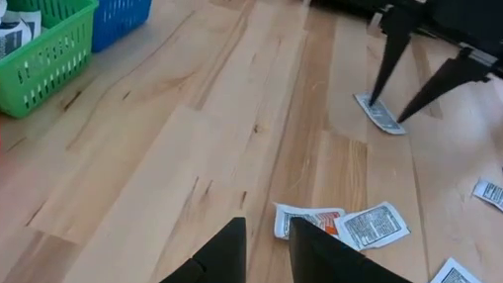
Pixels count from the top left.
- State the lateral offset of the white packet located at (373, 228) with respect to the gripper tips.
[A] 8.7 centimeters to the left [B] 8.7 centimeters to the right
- [B] 8.7 centimeters to the right
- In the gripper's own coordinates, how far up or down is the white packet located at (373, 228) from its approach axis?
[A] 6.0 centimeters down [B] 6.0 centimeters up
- [A] 6.0 centimeters down
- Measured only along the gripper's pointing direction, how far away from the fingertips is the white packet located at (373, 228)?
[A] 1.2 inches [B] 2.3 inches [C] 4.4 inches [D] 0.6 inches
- [C] 4.4 inches
